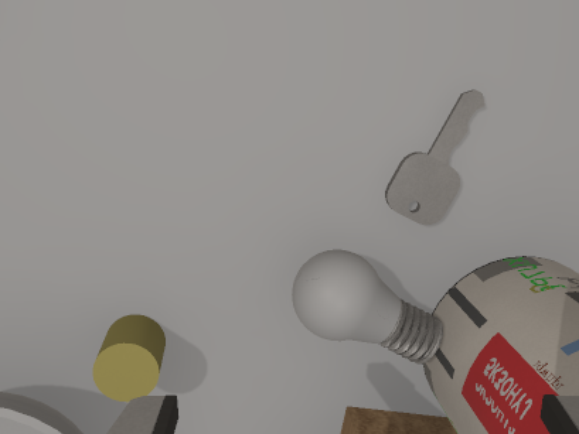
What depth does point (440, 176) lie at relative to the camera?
200 millimetres

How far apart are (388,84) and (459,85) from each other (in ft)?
0.076

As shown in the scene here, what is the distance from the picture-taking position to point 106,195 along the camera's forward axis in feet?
0.635

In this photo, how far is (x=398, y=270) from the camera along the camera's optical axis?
0.210 metres

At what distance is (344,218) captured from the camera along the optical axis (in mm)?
203

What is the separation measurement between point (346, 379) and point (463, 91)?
0.108m

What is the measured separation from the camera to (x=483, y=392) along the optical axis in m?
0.167

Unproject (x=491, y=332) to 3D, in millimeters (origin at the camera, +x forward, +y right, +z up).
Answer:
(177, 58, -33)

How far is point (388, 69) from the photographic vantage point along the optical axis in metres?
0.192

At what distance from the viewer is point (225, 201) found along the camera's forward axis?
0.649ft

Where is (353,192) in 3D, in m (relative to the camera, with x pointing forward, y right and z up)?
(0.201, 0.021, 0.008)

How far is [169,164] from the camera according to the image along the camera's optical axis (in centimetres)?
19.3

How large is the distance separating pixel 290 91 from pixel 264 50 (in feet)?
0.049
